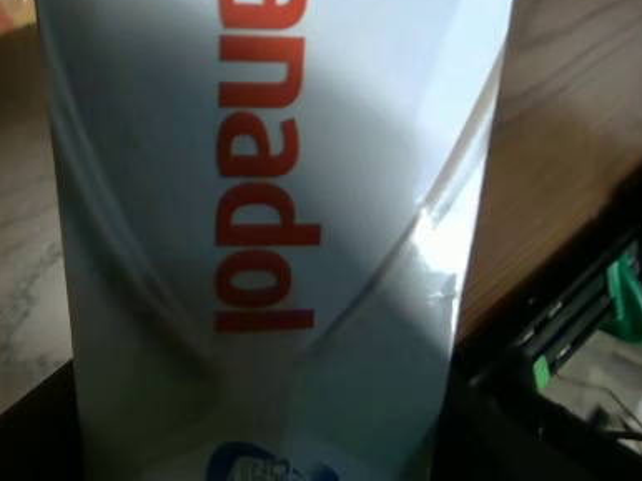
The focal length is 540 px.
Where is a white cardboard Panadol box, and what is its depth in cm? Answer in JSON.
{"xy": [273, 14], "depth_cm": 5.6}
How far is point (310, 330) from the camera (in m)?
0.065
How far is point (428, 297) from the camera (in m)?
0.068
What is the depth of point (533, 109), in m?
0.323
